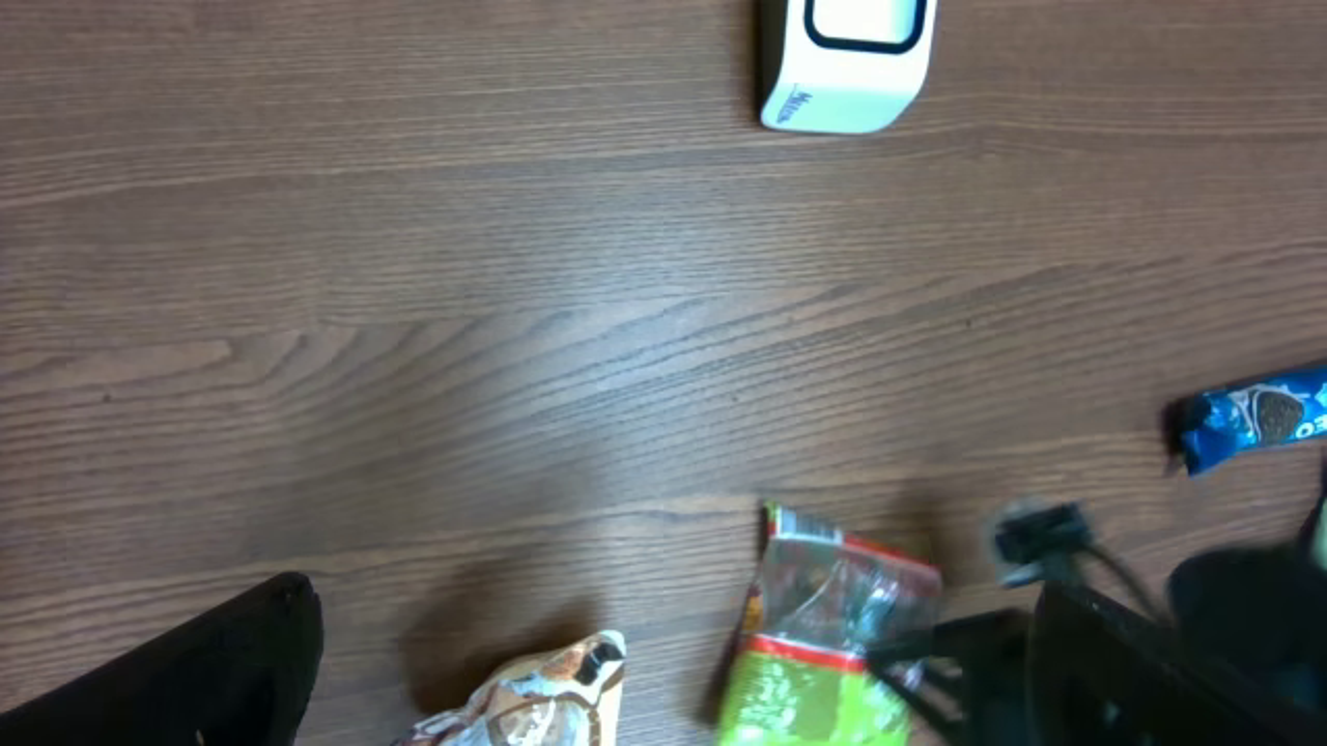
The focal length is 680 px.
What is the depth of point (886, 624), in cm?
41.4
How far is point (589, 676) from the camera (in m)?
0.351
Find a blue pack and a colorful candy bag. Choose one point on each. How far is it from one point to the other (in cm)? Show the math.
Blue pack: pixel (1269, 413), depth ≈ 46.7 cm
Colorful candy bag: pixel (844, 593), depth ≈ 41.6 cm
Gap in the image plane ≈ 33.2 cm
Depth gap = 46.7 - 41.6 = 5.1 cm
Total distance = √(gap in the image plane² + depth gap²) = √(33.2² + 5.1²) = 33.6 cm
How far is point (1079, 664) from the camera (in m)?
0.080
